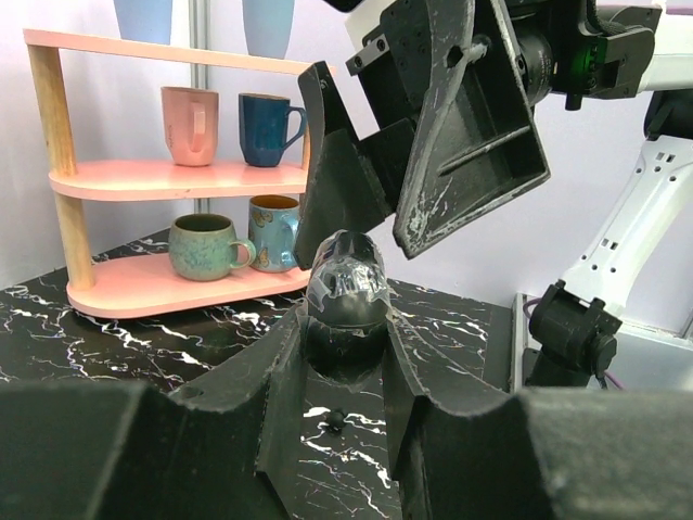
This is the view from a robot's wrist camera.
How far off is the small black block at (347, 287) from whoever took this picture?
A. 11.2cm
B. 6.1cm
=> A. 11.2cm
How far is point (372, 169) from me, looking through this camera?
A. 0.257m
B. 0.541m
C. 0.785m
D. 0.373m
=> A. 0.257m
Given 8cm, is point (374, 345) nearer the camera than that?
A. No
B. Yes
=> A. No
